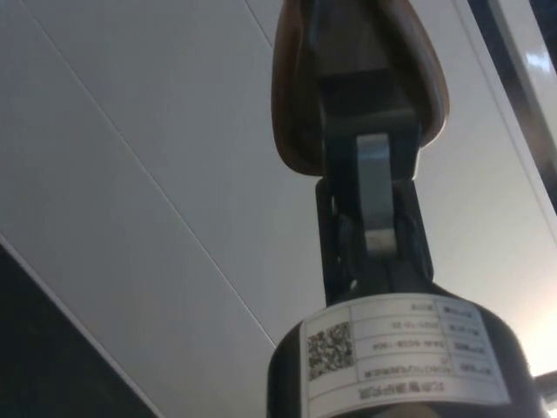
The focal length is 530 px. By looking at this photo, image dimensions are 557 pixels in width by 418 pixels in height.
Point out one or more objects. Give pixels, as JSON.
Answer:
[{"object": "cup", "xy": [300, 86]}]

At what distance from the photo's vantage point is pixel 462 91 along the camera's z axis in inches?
48.42

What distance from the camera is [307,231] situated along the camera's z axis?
127.8cm

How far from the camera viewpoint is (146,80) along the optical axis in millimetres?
1177

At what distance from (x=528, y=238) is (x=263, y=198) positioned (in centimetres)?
67.1

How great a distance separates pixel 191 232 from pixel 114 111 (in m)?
0.331

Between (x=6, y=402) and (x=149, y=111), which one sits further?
(x=6, y=402)

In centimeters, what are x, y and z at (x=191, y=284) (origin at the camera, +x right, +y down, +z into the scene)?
(-22.6, 16.7, 134.0)

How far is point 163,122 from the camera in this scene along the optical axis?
1212 mm

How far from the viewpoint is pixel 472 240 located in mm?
1340

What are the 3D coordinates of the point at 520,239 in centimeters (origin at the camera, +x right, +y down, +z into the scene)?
(59.9, 5.1, 133.3)

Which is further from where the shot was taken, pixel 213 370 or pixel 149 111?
pixel 213 370

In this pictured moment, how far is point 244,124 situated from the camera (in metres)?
1.207

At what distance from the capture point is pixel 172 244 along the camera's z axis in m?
1.312

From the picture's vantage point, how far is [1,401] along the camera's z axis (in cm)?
141.7

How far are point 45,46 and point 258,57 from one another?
46.0cm

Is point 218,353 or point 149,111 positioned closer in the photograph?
point 149,111

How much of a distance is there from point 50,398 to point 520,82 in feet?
4.621
